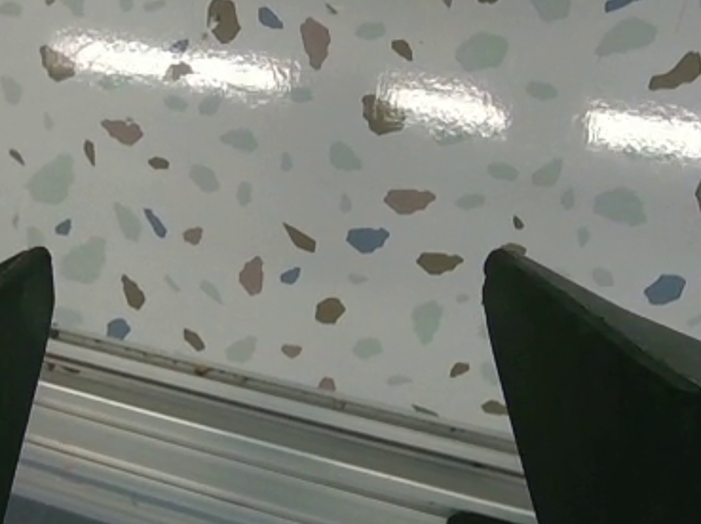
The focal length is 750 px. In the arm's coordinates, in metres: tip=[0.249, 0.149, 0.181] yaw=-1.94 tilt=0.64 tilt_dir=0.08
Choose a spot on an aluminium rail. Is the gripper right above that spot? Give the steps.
Aluminium rail: pixel (278, 439)
Going straight down, the gripper lands at: (401, 101)
Offset right in the picture ≈ -0.055 m
Offset up in the picture ≈ -0.180 m
Picture right, in the arm's axes = (cos(yaw), sin(yaw)) = (cos(-1.94), sin(-1.94)) = (-0.361, -0.933)
Picture up, in the arm's axes = (-sin(yaw), cos(yaw)) = (0.933, -0.361)
Move = offset right · picture right + offset up · picture up = -0.055 · (-0.361, -0.933) + (-0.180) · (0.933, -0.361) = (-0.148, 0.116) m
Target = tip + move = (0.249, 0.149) + (-0.148, 0.116) = (0.101, 0.265) m
Distance to move = √((-0.148)² + 0.116²) = 0.188 m
Lined up (within 0.02 m)? 0.188 ≥ 0.02, so no
